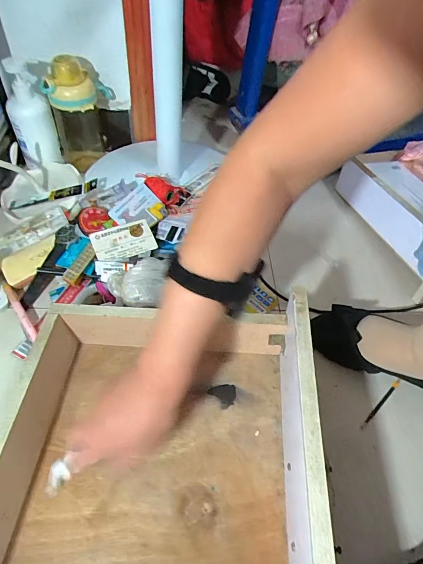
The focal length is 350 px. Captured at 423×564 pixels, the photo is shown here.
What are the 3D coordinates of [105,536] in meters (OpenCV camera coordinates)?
(-0.108, 0.260, 0.359)

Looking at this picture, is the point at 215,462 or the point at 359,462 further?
the point at 359,462

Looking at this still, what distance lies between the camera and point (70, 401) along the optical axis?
17.39 inches

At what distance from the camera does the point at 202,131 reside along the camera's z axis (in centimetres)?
86.0

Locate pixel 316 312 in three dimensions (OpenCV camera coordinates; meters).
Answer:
(0.166, 0.048, 0.556)

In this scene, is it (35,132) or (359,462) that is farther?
(35,132)

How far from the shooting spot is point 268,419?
42.6 centimetres

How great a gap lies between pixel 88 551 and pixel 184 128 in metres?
0.807

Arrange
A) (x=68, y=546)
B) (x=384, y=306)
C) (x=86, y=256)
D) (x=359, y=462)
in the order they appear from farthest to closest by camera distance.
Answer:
(x=384, y=306)
(x=86, y=256)
(x=359, y=462)
(x=68, y=546)

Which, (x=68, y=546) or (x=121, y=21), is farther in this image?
(x=121, y=21)

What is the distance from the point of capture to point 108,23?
0.626m

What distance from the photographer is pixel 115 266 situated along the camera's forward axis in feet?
1.668

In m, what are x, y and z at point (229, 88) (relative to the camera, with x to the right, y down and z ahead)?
(0.046, -0.497, 0.905)

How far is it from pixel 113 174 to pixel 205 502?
546 millimetres

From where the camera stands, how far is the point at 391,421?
1.543 feet

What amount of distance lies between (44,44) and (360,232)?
0.722 meters

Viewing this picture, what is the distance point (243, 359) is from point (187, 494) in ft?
0.561

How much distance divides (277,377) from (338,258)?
279mm

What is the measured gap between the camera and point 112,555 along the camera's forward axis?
0.350 meters

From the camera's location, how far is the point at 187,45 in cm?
74.4

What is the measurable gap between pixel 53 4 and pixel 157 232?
413 mm

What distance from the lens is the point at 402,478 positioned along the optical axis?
435 millimetres

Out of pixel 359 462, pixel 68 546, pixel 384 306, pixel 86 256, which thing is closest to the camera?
pixel 68 546
